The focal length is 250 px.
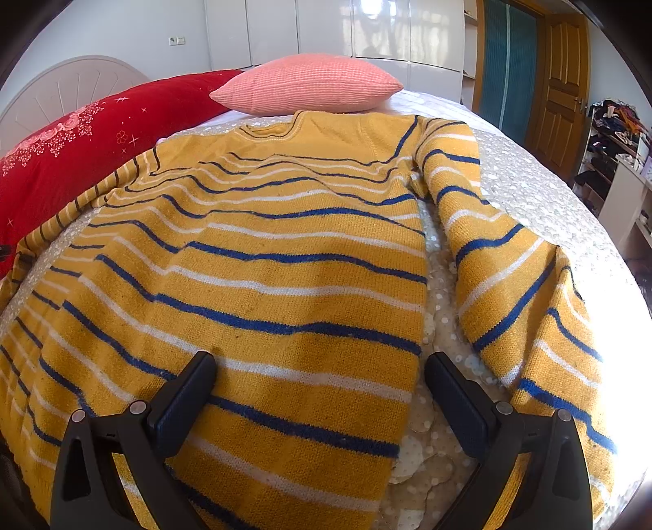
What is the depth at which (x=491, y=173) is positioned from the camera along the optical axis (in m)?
0.25

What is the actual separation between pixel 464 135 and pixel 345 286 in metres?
0.20

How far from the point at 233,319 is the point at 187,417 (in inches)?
2.30

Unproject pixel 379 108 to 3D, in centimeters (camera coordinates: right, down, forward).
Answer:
(15.5, -45.1, 51.8)

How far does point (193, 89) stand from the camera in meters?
0.54

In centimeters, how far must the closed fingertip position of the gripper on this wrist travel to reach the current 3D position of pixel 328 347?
3.0

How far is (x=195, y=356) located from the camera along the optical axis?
0.10m

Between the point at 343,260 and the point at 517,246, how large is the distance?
0.450 feet

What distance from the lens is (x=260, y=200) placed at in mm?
189

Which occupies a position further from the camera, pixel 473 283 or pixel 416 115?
pixel 416 115

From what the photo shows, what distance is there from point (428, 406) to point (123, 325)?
0.17 m

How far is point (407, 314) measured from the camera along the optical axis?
0.11 meters

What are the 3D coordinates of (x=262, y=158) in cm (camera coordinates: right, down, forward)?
(-7.0, -15.3, 27.6)

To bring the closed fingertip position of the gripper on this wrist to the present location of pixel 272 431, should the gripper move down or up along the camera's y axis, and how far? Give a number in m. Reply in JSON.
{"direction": "down", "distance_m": 0.019}

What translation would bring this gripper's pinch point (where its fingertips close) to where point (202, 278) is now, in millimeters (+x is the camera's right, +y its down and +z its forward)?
(-71, -39, 9)

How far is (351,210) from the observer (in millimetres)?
163

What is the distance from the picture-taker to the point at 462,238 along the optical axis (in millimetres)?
132

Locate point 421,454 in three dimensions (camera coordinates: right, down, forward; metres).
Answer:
(0.043, 0.073, 0.082)

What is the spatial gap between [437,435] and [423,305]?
6.4 cm

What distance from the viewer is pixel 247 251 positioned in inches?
5.93

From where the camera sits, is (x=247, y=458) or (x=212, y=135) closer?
(x=247, y=458)

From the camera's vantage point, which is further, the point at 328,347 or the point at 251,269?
the point at 251,269

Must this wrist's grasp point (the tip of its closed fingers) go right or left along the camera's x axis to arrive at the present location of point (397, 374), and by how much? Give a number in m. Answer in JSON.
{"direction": "right", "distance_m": 0.029}

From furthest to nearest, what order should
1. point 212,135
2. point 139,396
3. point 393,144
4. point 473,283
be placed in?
point 212,135 → point 393,144 → point 473,283 → point 139,396

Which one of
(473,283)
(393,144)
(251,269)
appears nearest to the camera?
(473,283)

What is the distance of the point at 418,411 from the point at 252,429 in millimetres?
70

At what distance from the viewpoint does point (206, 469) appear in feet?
0.23
